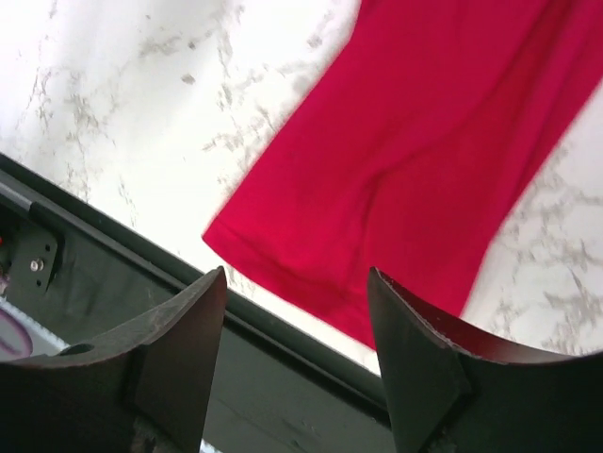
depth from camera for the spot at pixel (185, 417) 96 millimeters
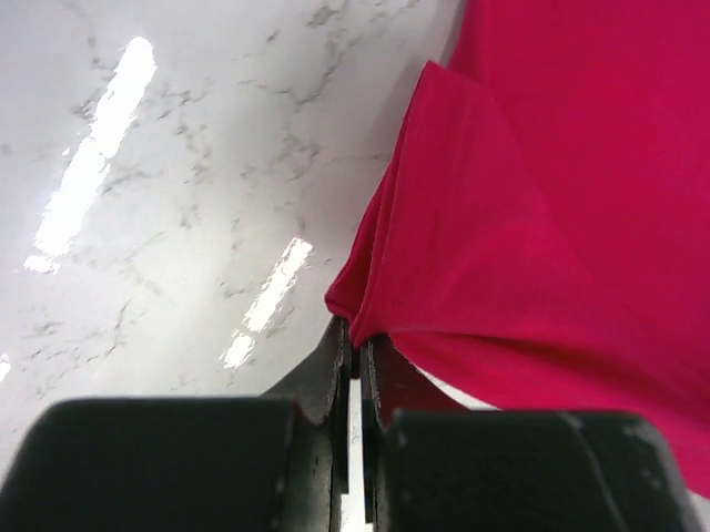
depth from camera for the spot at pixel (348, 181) 205 millimeters
